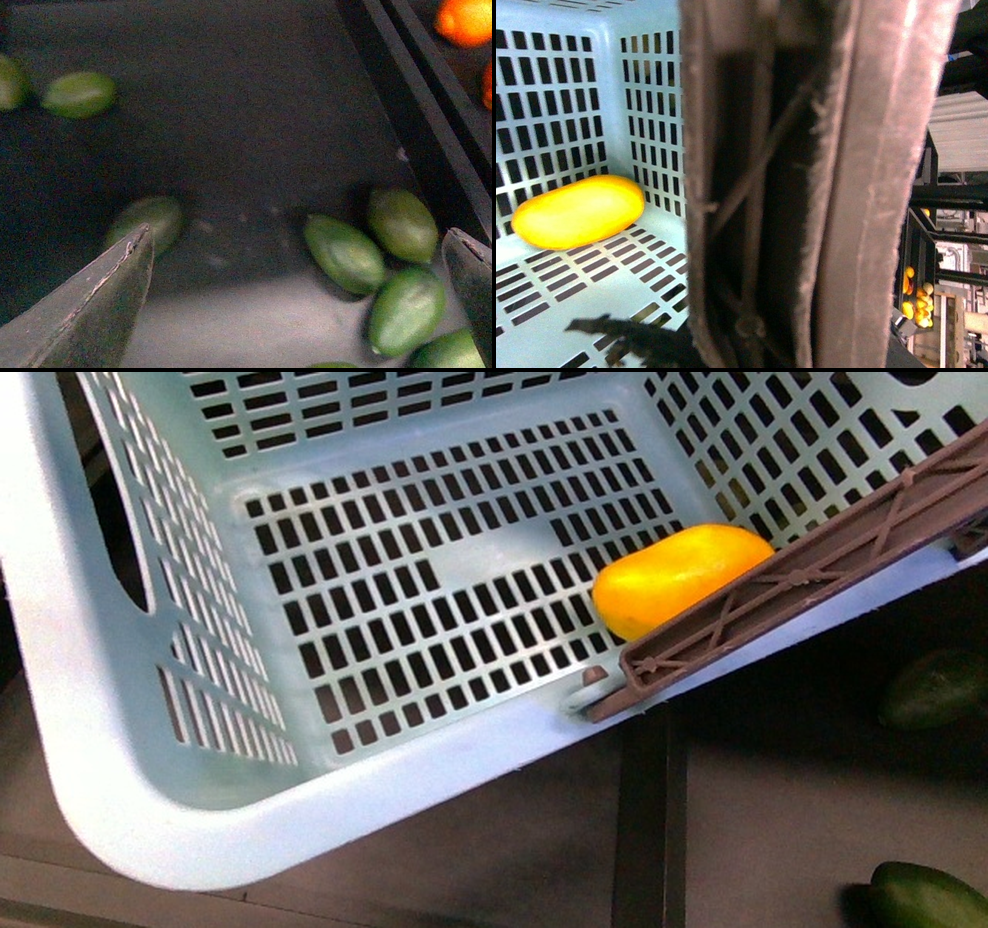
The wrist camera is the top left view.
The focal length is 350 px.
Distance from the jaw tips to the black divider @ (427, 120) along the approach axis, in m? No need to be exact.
Around 0.30m to go.
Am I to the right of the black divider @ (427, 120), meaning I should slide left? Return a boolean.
False
